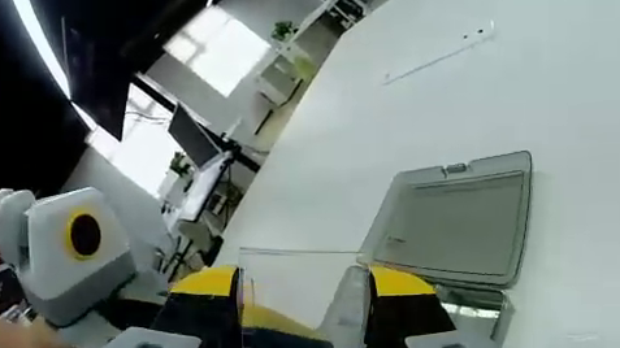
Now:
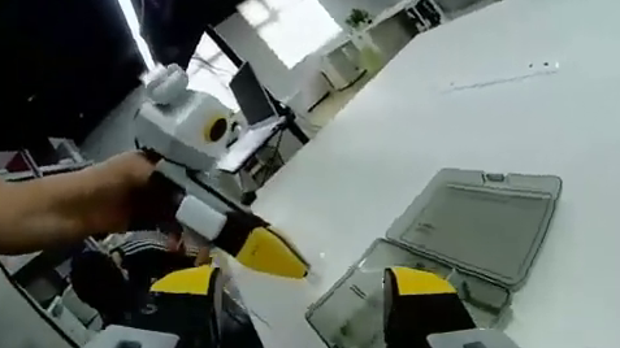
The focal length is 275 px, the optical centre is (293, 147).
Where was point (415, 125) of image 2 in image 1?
[360, 129]
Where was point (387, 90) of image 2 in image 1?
[325, 97]
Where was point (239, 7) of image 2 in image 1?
[166, 46]
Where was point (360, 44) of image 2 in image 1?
[291, 56]
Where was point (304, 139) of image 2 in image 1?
[255, 167]
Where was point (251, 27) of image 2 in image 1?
[182, 64]
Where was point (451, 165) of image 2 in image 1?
[406, 167]
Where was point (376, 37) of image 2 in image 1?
[304, 44]
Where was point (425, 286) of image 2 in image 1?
on the gripper
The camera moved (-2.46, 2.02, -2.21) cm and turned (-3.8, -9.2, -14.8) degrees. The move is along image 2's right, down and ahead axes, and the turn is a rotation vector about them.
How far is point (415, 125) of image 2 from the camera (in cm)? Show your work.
Match in image 1: (360, 129)
Lens distortion: too large to triangulate
Depth ≈ 51.0 cm
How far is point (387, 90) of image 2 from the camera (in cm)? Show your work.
Match in image 1: (325, 97)
Lens distortion: small
Without the rotation = (325, 97) rotated by (3.8, 9.2, 14.8) degrees = (386, 92)
Parallax in y = 92 − 90 = 2 px, too small to triangulate
Depth ≈ 80.4 cm
